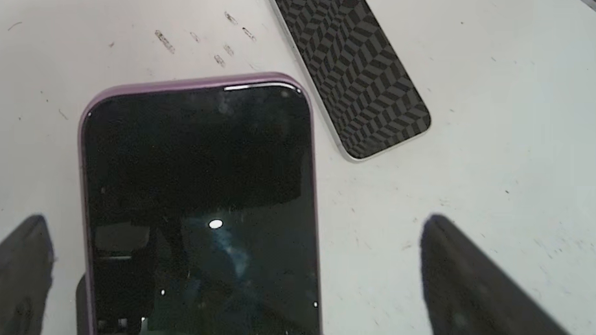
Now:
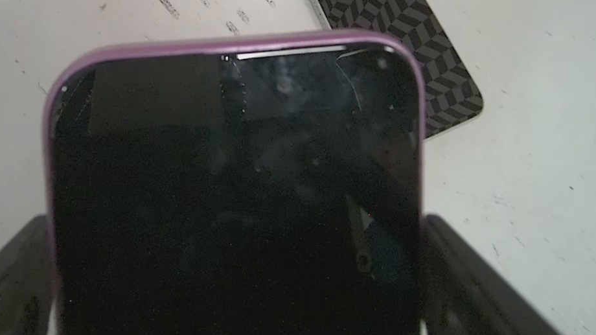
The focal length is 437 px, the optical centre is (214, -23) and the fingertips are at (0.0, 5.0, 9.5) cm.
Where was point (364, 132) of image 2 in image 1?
[290, 152]
